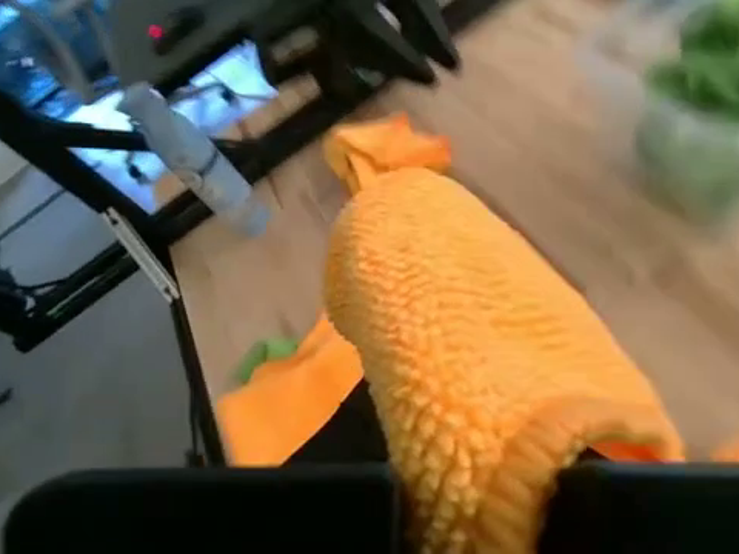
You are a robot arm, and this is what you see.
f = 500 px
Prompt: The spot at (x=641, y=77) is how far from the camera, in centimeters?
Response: 57 cm

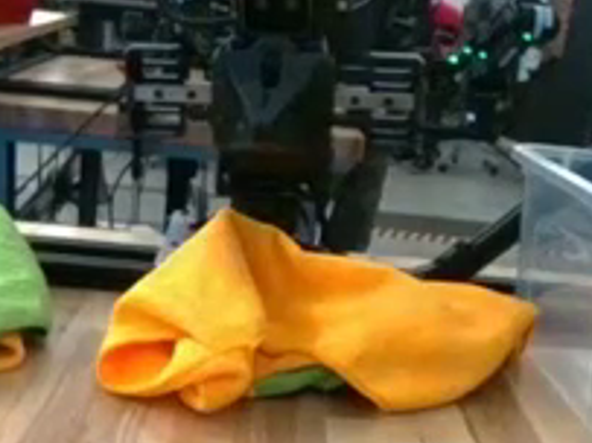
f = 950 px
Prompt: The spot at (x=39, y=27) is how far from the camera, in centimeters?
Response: 249 cm

